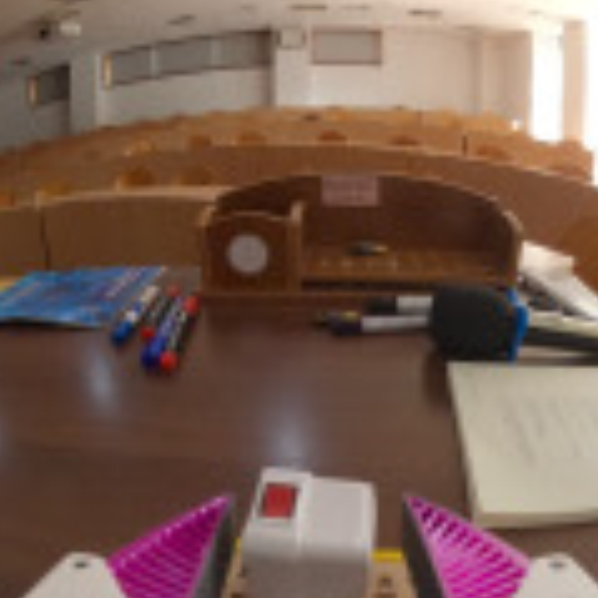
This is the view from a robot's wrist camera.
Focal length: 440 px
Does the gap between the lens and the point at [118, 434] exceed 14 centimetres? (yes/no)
Yes
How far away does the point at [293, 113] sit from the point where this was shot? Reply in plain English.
517.7 centimetres or so.
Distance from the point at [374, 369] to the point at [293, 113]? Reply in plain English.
Straight line: 534.7 centimetres.
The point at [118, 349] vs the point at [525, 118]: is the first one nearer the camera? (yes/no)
Yes
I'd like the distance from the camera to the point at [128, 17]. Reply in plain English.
I'd say 405.3 centimetres.
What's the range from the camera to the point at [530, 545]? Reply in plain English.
About 21.0 centimetres from the camera.
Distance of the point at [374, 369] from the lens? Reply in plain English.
It's roughly 40.3 centimetres from the lens.
